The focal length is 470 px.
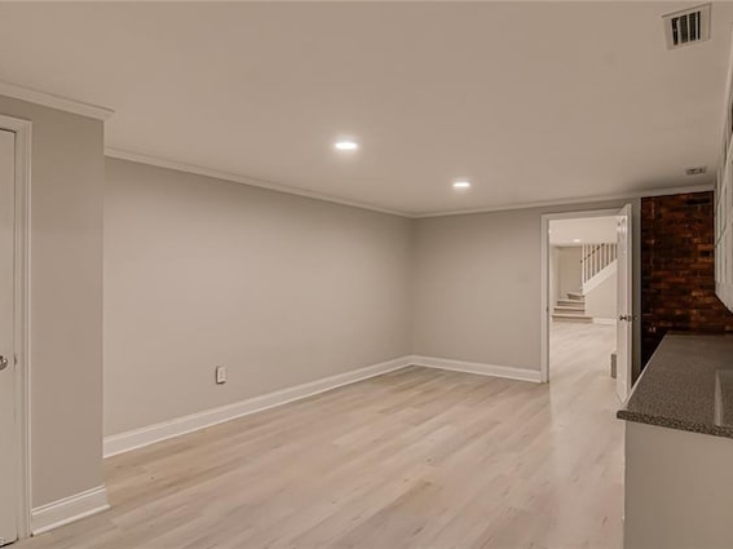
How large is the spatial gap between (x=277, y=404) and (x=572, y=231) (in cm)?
847

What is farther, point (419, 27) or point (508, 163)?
point (508, 163)

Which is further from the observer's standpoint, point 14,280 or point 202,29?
point 14,280

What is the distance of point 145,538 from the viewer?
2.38 meters

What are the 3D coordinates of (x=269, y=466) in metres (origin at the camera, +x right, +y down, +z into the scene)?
(-0.68, 1.35, 3.26)

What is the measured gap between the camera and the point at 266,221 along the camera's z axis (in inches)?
185

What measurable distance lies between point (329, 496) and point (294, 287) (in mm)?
2552

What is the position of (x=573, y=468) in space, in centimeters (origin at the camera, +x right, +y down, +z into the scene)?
(144, 135, 326)

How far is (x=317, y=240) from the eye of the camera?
210 inches

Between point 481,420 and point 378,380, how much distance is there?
6.09 feet

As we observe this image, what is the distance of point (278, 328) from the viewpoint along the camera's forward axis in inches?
190

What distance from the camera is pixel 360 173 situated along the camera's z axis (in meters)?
4.30

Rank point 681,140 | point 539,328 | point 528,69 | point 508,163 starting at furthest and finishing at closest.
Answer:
1. point 539,328
2. point 508,163
3. point 681,140
4. point 528,69

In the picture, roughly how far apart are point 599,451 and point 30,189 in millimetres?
4124

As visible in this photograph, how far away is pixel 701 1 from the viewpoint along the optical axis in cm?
160

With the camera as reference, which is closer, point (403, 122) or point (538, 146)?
point (403, 122)

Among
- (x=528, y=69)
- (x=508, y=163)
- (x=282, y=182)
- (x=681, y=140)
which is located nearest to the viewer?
(x=528, y=69)

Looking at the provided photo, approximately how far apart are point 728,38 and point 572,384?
4.70m

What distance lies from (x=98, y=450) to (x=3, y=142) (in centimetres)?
173

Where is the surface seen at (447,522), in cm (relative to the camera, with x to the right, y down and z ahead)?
(44, 135, 254)

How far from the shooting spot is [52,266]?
2475 millimetres

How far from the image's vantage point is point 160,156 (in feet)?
12.2

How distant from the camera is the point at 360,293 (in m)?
6.00
